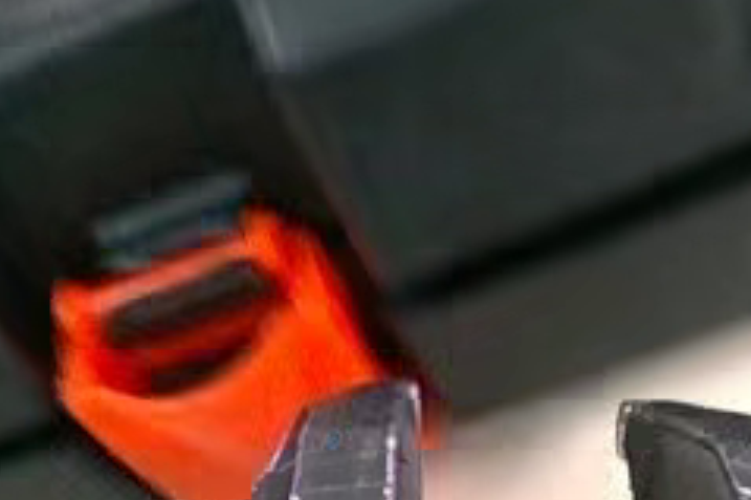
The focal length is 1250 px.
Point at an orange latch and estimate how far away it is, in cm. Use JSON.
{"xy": [196, 353], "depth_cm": 11.2}
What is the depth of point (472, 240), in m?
0.106
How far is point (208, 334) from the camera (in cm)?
11.1
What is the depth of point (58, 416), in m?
0.118
